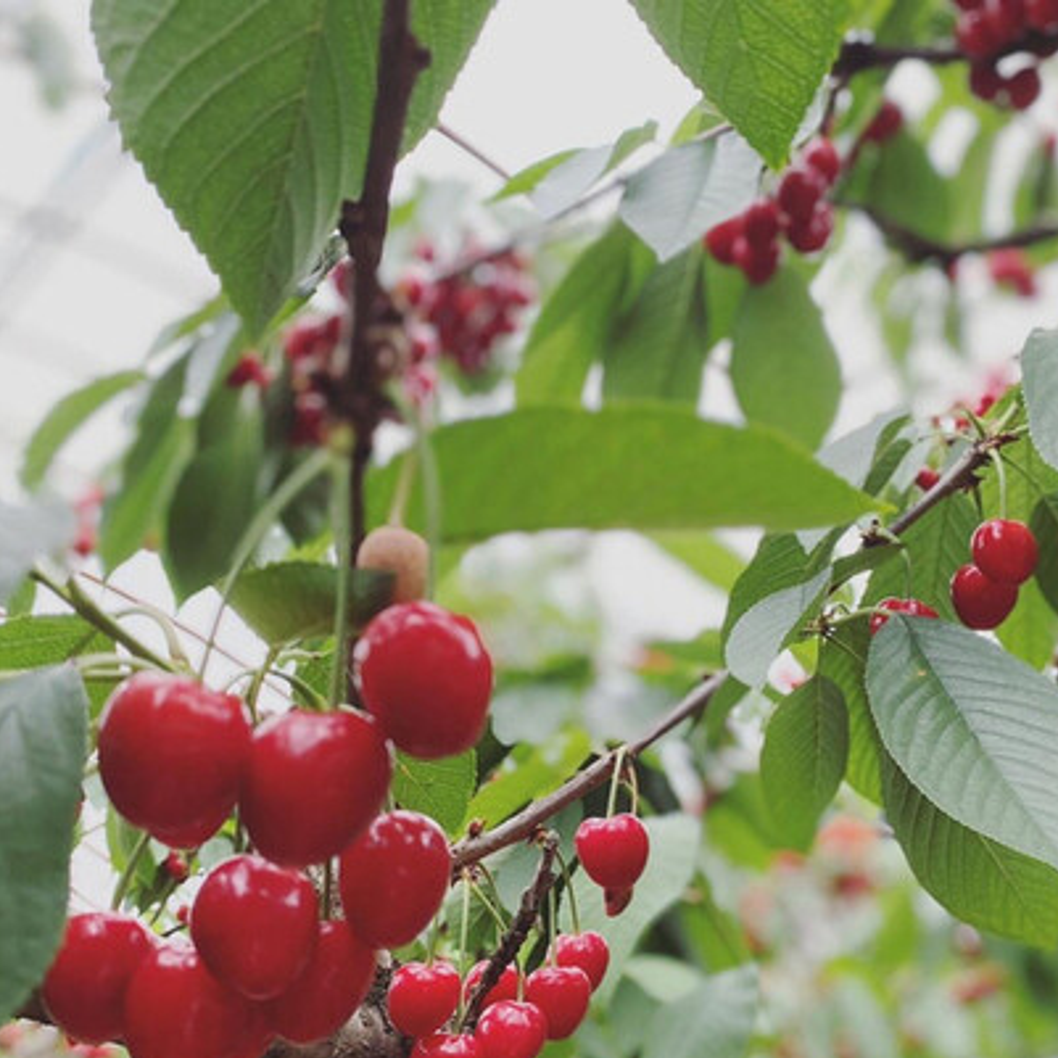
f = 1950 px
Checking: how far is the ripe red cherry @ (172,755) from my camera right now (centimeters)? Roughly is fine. About 26 centimeters from the camera.
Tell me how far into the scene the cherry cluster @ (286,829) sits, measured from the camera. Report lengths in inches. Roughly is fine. The depth is 10 inches.
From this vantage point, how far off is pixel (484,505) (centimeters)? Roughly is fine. Depth: 25 centimeters.
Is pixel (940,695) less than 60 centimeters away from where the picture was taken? Yes.
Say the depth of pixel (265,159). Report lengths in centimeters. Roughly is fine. Roughly 30 centimeters from the viewpoint.
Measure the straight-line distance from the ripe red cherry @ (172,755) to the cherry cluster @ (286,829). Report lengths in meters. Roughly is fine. It's about 0.02 meters.
